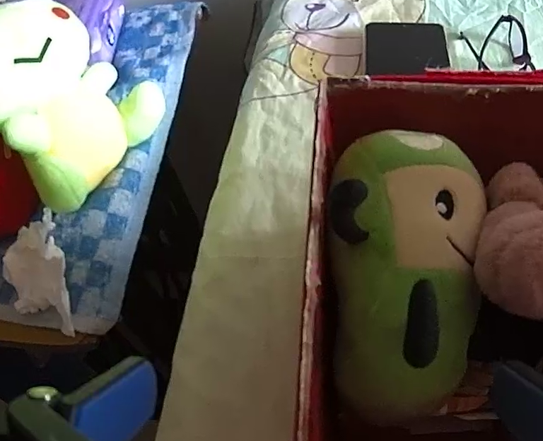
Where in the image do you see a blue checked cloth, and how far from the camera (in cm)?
[145, 162], 43.9 cm

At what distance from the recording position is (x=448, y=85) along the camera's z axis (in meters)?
0.227

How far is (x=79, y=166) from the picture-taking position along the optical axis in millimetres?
379

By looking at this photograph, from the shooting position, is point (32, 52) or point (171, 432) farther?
point (32, 52)

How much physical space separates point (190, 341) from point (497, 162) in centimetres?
20.7

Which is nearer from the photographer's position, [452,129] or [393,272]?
[393,272]

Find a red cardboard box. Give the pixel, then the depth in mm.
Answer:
[314, 261], 184 mm

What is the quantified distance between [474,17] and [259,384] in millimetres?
399

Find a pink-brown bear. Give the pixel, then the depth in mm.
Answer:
[541, 261], 155 mm

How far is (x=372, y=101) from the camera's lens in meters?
0.240

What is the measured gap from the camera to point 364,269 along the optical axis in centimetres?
20.0

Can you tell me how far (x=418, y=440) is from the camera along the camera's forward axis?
0.793ft

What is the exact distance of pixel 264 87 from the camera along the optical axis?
442 mm

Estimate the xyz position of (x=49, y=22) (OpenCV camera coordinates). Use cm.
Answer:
(-17.8, -15.6, 37.0)

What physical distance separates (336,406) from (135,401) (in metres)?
0.120

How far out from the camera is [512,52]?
41.6cm

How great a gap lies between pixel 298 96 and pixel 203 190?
0.521 meters

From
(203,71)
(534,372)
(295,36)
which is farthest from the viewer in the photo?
(203,71)

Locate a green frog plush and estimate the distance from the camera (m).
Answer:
(46, 105), 0.368 m

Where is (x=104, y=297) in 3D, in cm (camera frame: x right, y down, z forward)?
(-12.3, 5.5, 36.9)

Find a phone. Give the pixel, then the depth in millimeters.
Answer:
[406, 45], 429 millimeters

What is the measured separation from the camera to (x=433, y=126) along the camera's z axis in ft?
0.802
